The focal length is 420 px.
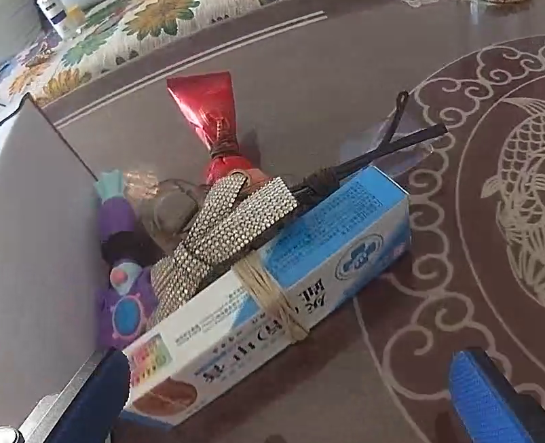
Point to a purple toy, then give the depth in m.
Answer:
(124, 301), 0.195 m

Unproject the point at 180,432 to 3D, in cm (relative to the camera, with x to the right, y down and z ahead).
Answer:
(-4.2, 9.4, 16.9)

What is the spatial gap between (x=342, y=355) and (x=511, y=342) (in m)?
0.072

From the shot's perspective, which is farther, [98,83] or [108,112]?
[98,83]

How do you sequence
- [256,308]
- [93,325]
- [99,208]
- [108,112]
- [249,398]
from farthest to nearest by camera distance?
[108,112] → [99,208] → [93,325] → [249,398] → [256,308]

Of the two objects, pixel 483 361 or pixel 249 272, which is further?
pixel 249 272

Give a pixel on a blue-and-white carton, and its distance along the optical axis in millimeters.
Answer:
(277, 301), 148 millimeters

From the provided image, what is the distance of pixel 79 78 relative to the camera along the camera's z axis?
674 millimetres

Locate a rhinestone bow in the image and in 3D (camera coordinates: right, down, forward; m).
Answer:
(222,233), at (-0.019, 0.004, 0.157)

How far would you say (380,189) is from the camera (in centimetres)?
15.9

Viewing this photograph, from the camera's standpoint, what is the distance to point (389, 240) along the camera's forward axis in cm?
16.7

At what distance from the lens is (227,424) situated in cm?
16.5

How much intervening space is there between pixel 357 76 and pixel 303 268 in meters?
0.183

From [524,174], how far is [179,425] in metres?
0.211

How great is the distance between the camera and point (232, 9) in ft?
2.115

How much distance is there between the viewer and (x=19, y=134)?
188mm

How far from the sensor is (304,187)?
0.585 ft

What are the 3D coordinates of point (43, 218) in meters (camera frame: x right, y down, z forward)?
(-0.116, -0.002, 0.191)

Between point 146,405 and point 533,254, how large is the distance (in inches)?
7.04

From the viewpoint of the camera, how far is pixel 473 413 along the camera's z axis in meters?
0.091

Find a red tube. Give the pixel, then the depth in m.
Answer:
[212,117], 0.243 m
